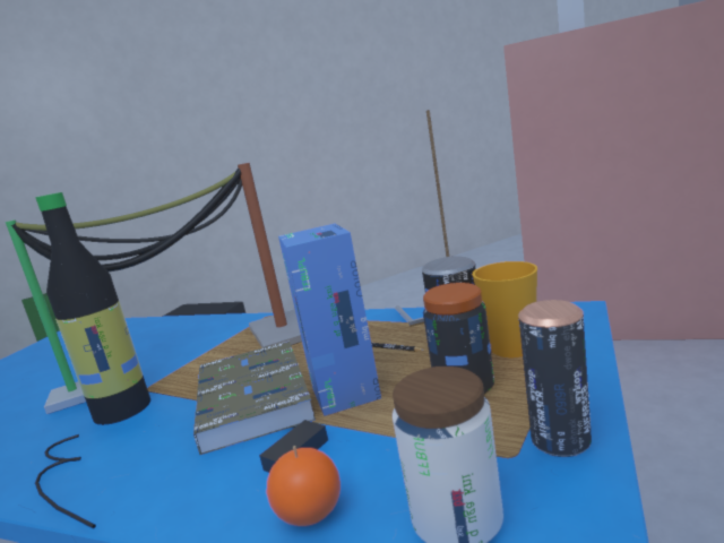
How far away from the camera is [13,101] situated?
93.49 inches

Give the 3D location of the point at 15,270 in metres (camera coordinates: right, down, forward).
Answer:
(-1.668, -0.003, 2.487)

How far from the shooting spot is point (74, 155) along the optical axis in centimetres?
251.9

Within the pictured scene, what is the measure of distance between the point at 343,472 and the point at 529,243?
1.728m

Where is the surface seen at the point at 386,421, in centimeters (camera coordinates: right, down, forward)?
(2.7, 16.4, 56.7)

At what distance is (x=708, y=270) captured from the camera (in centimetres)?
186.4

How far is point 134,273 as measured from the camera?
2729mm

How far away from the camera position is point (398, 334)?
2.591ft

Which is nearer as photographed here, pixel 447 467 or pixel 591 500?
pixel 447 467

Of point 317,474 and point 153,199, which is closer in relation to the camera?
point 317,474

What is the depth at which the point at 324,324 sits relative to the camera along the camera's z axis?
22.61 inches

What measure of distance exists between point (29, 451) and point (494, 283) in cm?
61.3

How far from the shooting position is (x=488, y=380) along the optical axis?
0.576 meters

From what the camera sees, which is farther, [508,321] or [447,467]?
[508,321]

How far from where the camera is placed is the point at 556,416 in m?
0.450

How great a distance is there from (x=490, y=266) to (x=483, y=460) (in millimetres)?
358

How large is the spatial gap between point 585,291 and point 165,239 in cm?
172.9
